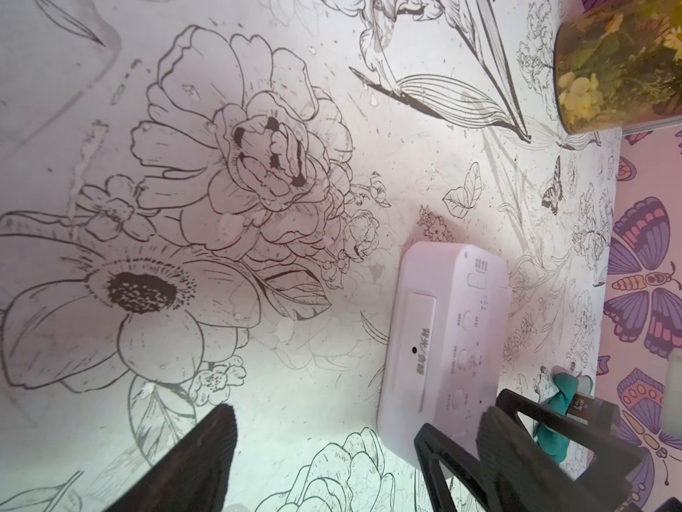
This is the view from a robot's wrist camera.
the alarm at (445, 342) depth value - 17.3 centimeters
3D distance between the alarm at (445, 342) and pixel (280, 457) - 10.9 centimeters
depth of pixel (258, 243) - 15.3 centimeters
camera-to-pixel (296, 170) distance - 16.5 centimeters
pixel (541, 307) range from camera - 38.1 centimeters
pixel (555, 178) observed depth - 39.8 centimeters
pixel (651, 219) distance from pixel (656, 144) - 16.4 centimeters
